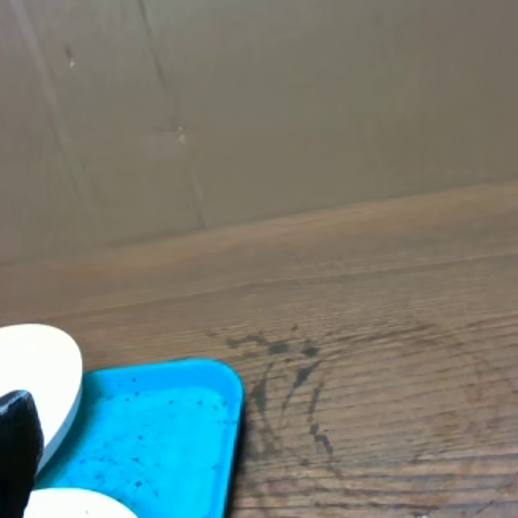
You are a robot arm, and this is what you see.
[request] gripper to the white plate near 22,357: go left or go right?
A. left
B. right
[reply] A. left
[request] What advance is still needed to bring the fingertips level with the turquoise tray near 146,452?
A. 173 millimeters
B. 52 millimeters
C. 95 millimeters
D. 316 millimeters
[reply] A. 173 millimeters
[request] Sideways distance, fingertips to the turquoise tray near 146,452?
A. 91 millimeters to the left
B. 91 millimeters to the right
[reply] A. 91 millimeters to the left
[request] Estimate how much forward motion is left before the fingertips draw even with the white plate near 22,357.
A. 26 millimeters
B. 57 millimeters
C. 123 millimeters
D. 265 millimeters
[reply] D. 265 millimeters
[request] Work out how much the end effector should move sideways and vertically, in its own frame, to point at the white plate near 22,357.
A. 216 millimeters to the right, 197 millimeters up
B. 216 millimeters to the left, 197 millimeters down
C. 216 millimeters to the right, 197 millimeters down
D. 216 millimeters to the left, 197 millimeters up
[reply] B. 216 millimeters to the left, 197 millimeters down
